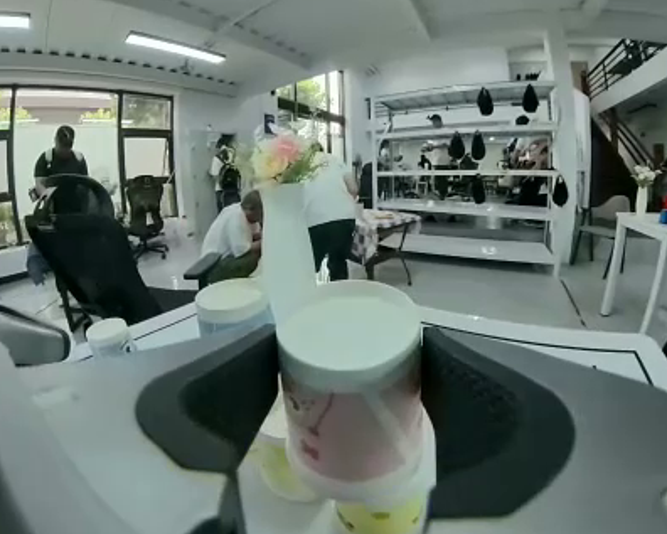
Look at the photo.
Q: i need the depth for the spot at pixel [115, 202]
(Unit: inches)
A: Approx. 132 inches.
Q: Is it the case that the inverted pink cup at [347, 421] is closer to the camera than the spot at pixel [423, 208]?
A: Yes.
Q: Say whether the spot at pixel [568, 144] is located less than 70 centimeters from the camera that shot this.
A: No.
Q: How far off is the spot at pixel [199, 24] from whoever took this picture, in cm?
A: Approx. 177 centimeters.
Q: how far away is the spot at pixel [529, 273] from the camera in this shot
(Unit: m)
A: Approx. 2.16 meters.
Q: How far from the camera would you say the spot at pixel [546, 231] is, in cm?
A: Approx. 235 centimeters.
